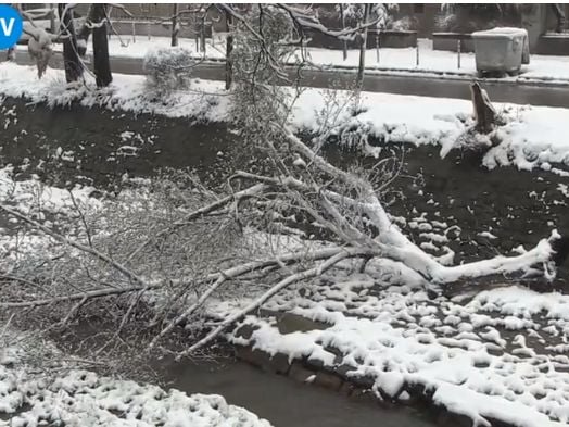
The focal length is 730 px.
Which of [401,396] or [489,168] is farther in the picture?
[489,168]

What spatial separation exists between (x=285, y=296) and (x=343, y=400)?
2369 millimetres

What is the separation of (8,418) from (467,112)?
786 cm

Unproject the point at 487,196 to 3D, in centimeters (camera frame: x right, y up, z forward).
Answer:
(297, 25, 1064)

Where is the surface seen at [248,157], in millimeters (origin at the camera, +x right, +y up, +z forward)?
(-611, 950, 12289)

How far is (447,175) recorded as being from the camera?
36.5ft

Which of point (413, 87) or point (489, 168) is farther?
point (413, 87)

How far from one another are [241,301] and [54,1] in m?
8.58

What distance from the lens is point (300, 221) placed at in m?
11.6

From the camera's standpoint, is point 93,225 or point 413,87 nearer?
point 93,225

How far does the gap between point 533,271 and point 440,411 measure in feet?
10.1

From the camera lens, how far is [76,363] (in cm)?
821

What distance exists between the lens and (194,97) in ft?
48.1

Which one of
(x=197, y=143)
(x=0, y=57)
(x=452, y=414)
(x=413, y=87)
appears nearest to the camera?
(x=452, y=414)

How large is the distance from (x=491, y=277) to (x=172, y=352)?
14.1 ft

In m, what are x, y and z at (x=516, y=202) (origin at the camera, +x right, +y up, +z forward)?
(3.30, 0.15, 10.32)

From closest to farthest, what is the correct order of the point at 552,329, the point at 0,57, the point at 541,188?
the point at 552,329 → the point at 541,188 → the point at 0,57

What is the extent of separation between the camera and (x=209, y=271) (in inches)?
357

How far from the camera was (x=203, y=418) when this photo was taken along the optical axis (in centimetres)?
739

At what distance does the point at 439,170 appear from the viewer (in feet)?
36.8

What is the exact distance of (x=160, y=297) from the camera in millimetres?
8924

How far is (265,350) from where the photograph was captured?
8663 millimetres

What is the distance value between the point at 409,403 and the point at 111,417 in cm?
305
